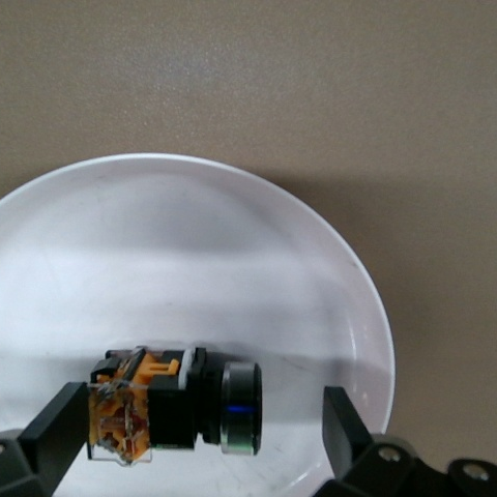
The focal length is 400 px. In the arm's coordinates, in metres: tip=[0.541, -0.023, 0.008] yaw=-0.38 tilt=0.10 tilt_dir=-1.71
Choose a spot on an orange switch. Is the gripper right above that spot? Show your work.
Orange switch: pixel (173, 402)
Spot straight below the gripper: (209, 395)
Gap right in the image ~ -0.012 m
Gap up in the image ~ 0.008 m
Image right, in the arm's axes = (cos(yaw), sin(yaw)) = (cos(-0.38), sin(-0.38)) = (0.929, -0.371)
Image up, in the arm's axes = (-sin(yaw), cos(yaw)) = (0.371, 0.929)
Move = gap right * image right + gap up * image up = -0.012 * (0.929, -0.371) + 0.008 * (0.371, 0.929) = (-0.008, 0.012) m
Goal = tip + move = (0.541, -0.023) + (-0.008, 0.012) = (0.533, -0.011) m
Length of the move = sqrt((-0.008)**2 + 0.012**2) = 0.014 m
Lined up (within 0.02 m)? 0.014 < 0.02, so yes
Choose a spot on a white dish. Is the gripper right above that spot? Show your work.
White dish: pixel (151, 260)
Spot straight below the gripper: (209, 395)
Gap right in the image ~ -0.022 m
Gap up in the image ~ 0.055 m
Image right, in the arm's axes = (cos(yaw), sin(yaw)) = (cos(-0.38), sin(-0.38)) = (0.929, -0.371)
Image up, in the arm's axes = (-sin(yaw), cos(yaw)) = (0.371, 0.929)
Move = gap right * image right + gap up * image up = -0.022 * (0.929, -0.371) + 0.055 * (0.371, 0.929) = (0.000, 0.059) m
Goal = tip + move = (0.541, -0.023) + (0.000, 0.059) = (0.541, 0.036) m
Length of the move = sqrt(0.000**2 + 0.059**2) = 0.059 m
Lined up (within 0.02 m)? 0.059 >= 0.02, so no
